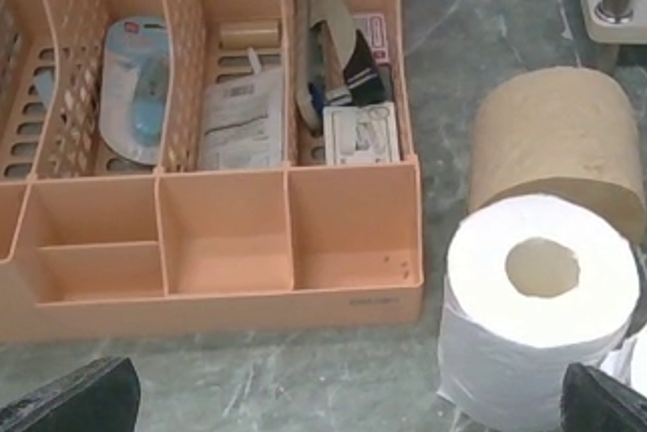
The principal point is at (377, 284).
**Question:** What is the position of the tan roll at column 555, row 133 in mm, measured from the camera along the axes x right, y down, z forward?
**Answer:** (111, -94, 490)

